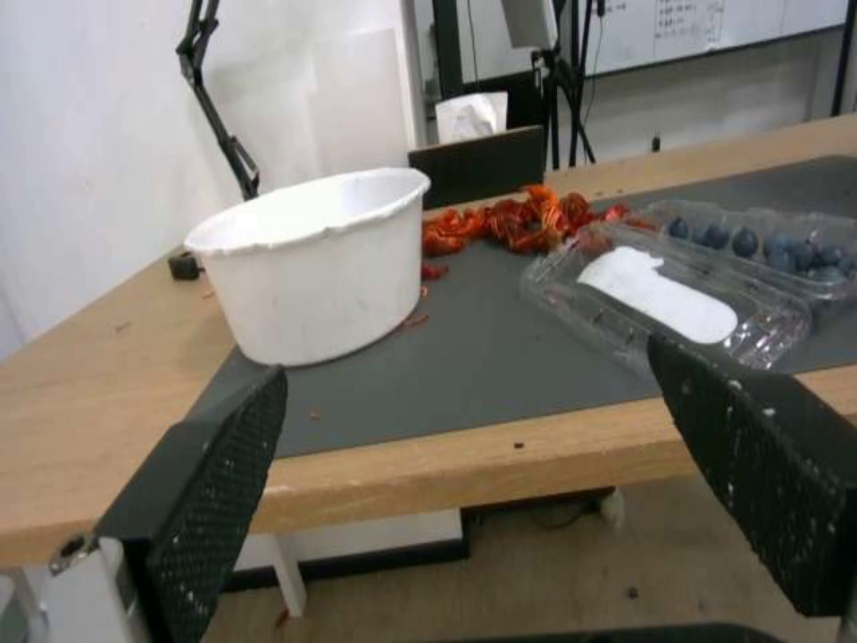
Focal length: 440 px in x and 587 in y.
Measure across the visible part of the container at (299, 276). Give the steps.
Actual span ≈ 17.8 cm
Edge pixels: (221, 306), (420, 230)
Apparent span = √((420 - 221)² + (306 - 230)²) = 213 px
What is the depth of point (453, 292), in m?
0.448
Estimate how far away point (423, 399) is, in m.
0.309
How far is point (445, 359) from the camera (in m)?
0.345
